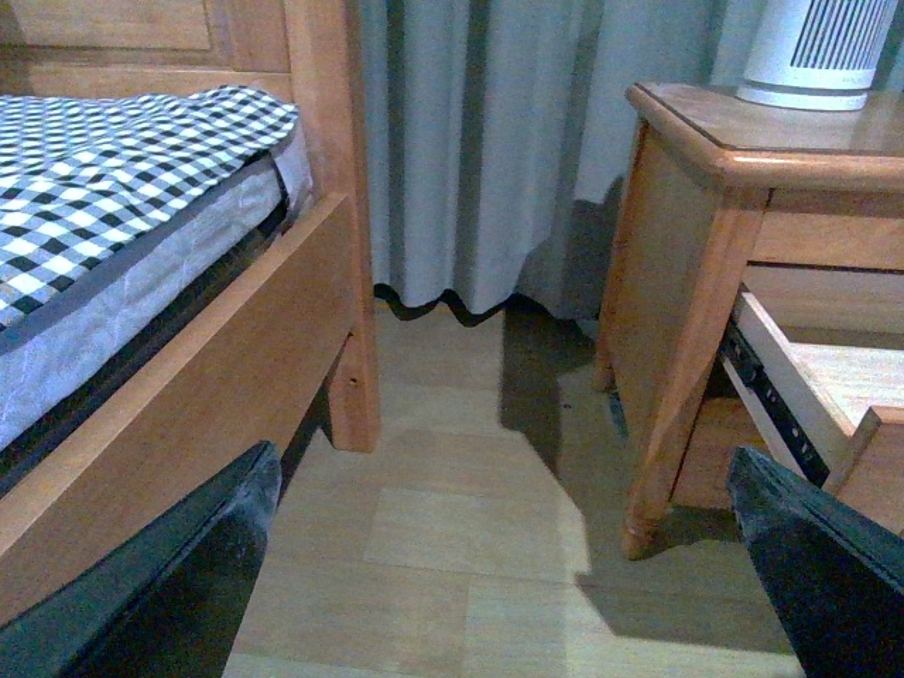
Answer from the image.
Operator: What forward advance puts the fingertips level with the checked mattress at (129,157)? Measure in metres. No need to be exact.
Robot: 0.30m
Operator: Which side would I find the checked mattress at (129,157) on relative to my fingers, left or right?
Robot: Left
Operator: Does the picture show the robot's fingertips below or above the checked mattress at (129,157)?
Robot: Below
